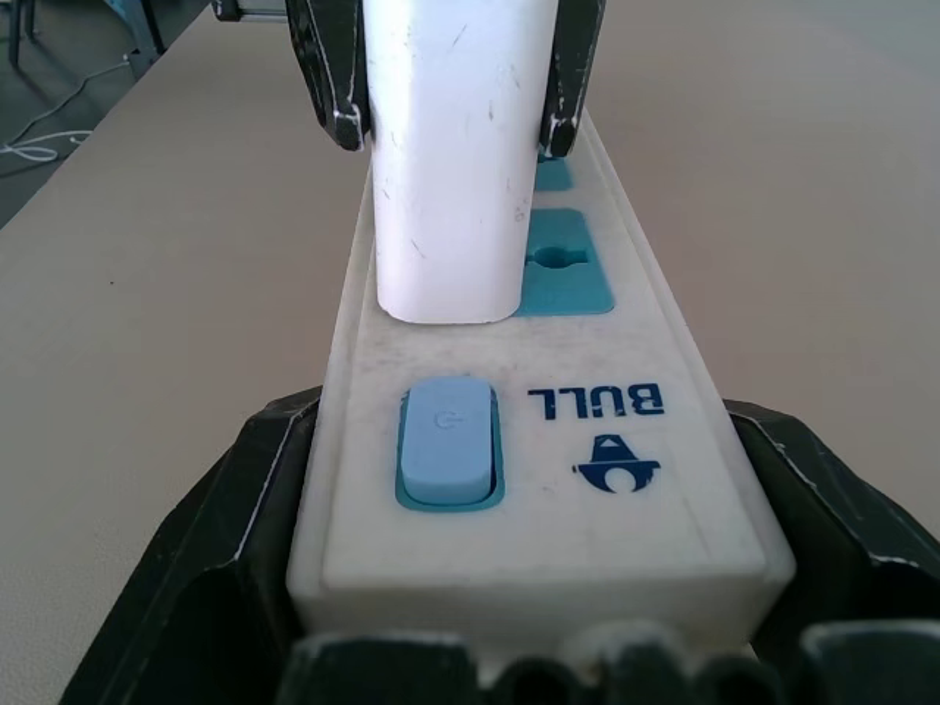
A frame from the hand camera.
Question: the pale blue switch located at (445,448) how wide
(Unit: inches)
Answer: Approx. 0.4 inches.

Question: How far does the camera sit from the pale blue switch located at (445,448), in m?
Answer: Approx. 0.069 meters.

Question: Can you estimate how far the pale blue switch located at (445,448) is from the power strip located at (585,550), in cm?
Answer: Approx. 1.9 centimeters.

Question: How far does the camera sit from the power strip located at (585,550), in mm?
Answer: Approx. 64 millimeters.

